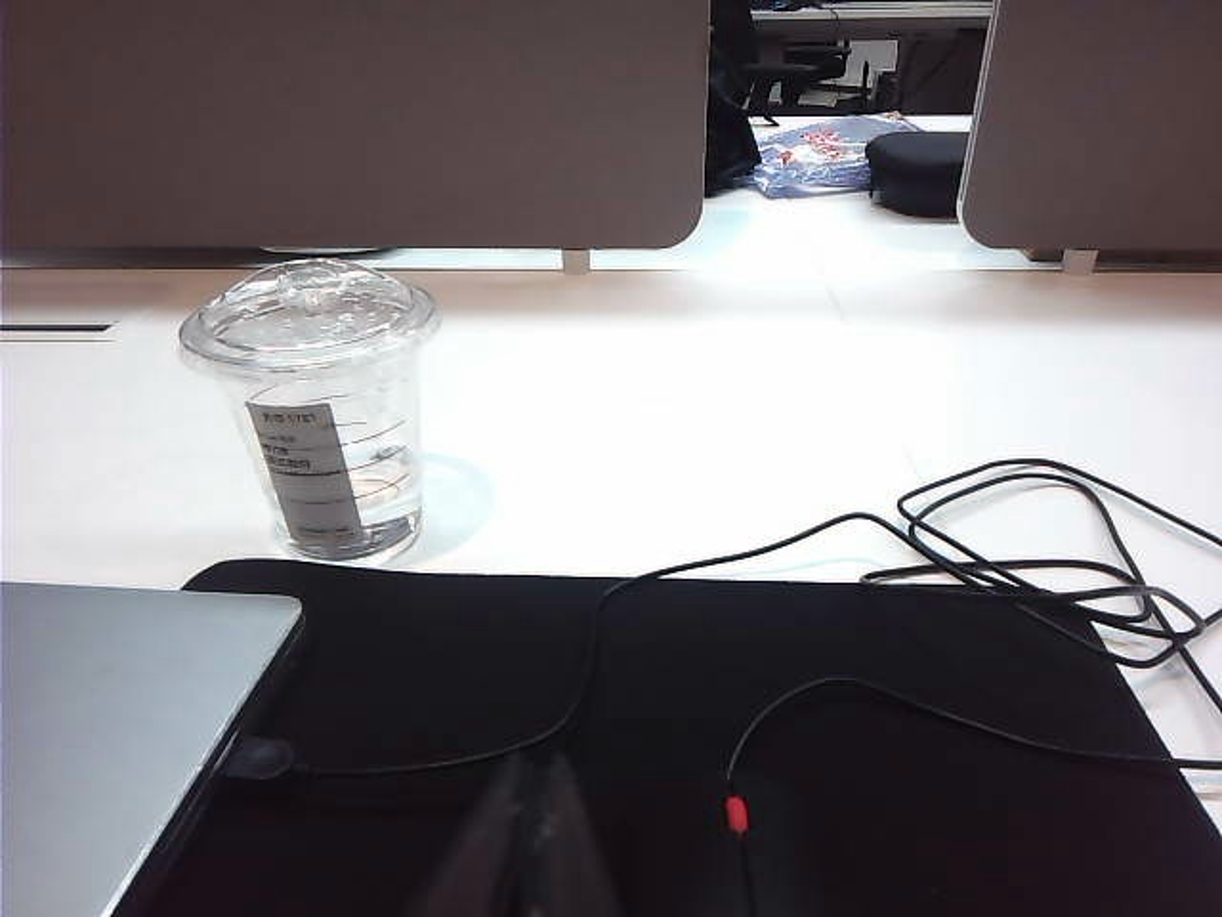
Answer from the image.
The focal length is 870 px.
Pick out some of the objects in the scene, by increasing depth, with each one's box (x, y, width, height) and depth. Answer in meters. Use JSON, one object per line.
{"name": "black desk mat", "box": [153, 562, 1069, 355], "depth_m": 0.258}
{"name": "silver laptop", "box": [0, 583, 300, 334], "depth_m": 0.275}
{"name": "black cable", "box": [724, 676, 498, 117], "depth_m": 0.275}
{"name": "clear plastic cup", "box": [179, 260, 260, 300], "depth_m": 0.311}
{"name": "black cable", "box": [298, 458, 924, 320], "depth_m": 0.344}
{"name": "gray desk divider", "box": [960, 0, 262, 271], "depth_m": 0.628}
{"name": "gray desk divider", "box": [2, 0, 706, 269], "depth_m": 0.638}
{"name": "black case", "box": [865, 132, 103, 86], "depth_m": 0.826}
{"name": "clear plastic bag", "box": [743, 113, 177, 86], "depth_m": 1.004}

